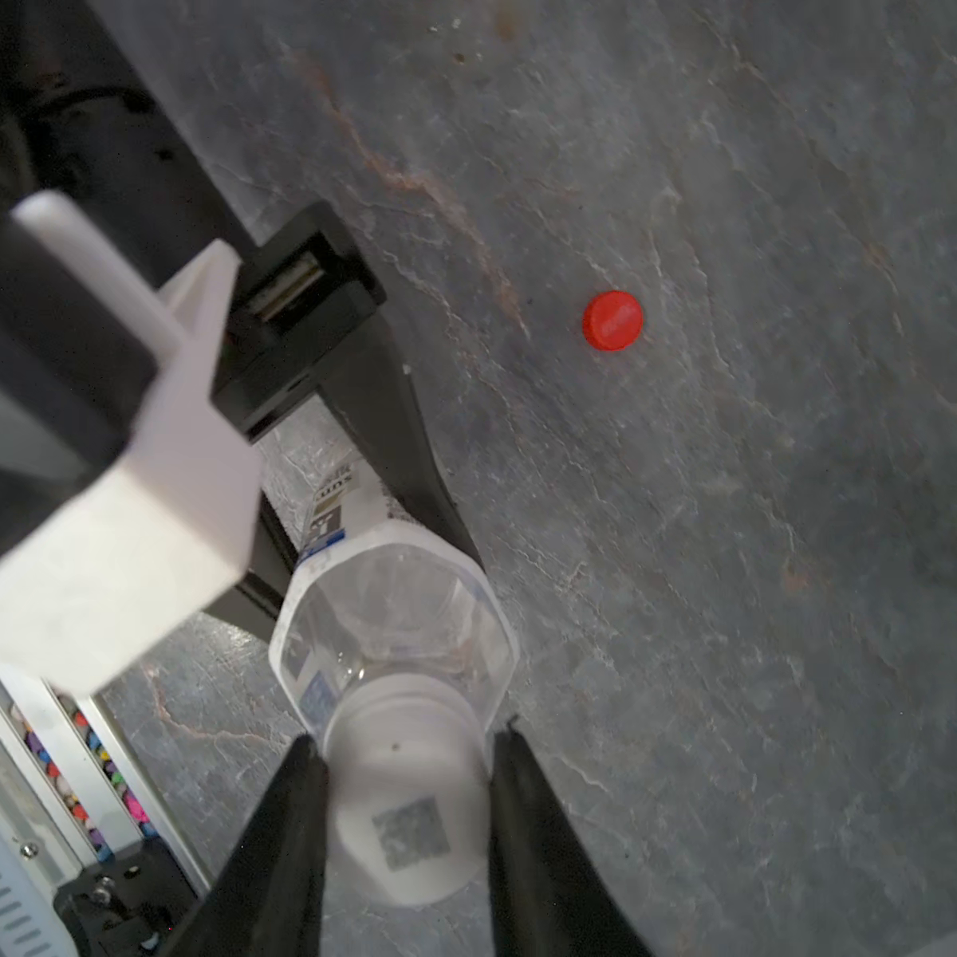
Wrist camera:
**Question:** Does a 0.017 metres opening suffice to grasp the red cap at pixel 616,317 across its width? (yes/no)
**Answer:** No.

